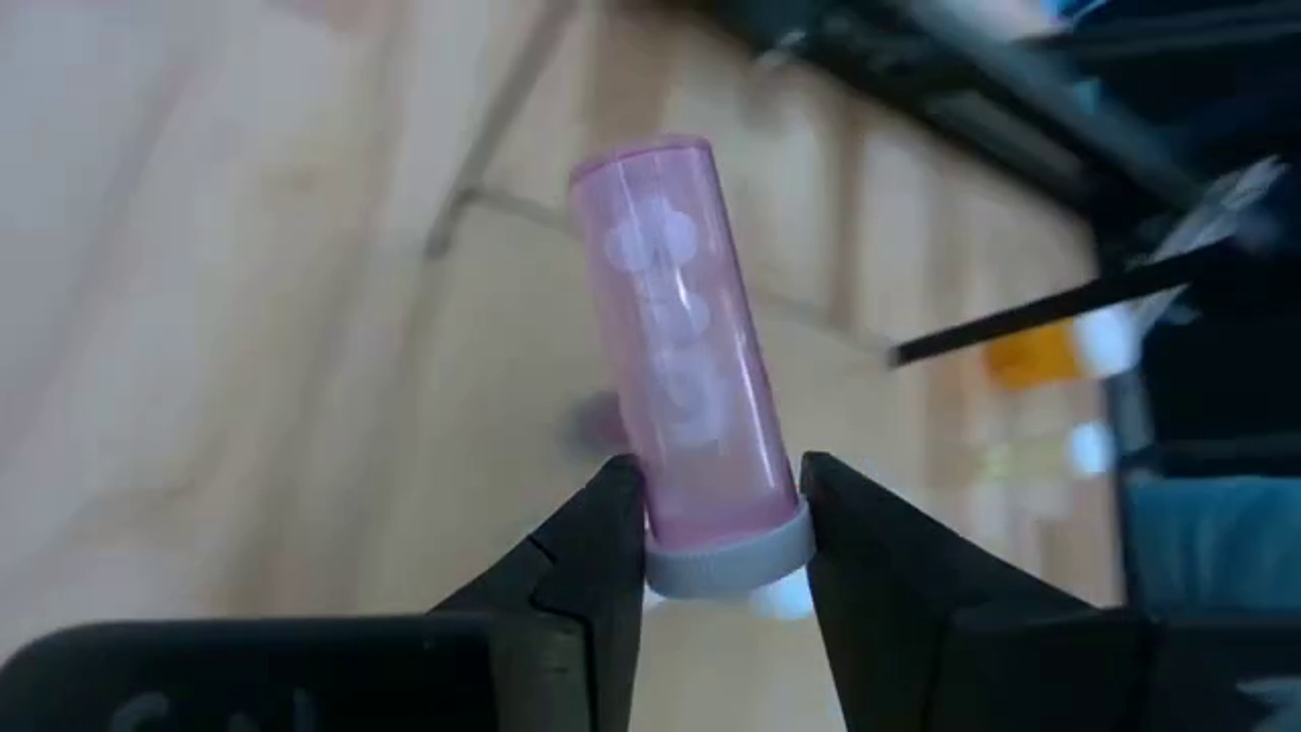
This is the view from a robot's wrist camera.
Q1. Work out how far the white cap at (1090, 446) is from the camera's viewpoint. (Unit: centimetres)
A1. 32.6 centimetres

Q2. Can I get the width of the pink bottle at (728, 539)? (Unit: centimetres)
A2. 2.2 centimetres

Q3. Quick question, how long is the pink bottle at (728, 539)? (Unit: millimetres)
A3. 66 millimetres

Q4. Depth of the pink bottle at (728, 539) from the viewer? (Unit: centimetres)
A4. 9.1 centimetres

